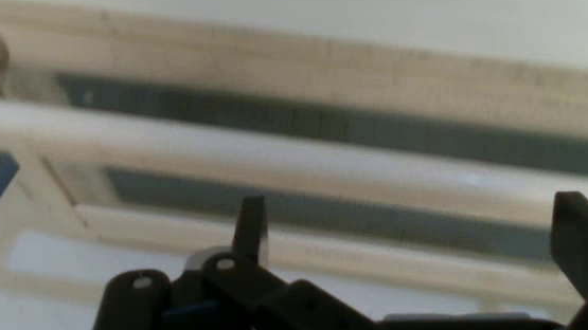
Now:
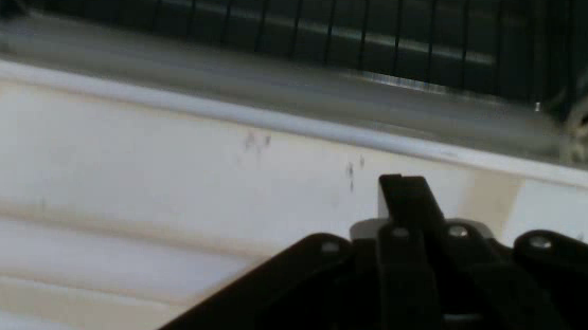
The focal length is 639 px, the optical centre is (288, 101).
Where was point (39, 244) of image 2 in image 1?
out of view
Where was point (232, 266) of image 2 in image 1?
out of view
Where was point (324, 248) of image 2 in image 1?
on the gripper
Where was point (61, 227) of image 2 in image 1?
out of view
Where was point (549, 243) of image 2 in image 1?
on the gripper
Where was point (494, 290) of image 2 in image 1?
on the gripper
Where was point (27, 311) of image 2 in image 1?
out of view
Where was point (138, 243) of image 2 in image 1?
out of view
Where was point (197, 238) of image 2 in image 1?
out of view
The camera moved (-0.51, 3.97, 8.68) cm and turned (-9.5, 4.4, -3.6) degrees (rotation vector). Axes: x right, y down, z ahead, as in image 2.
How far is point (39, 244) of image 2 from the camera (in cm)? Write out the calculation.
Match in image 1: out of view, so can't triangulate
Estimated depth ≈ 41.3 cm
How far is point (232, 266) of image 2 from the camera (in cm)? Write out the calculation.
Match in image 1: out of view, so can't triangulate
Estimated depth ≈ 42.1 cm
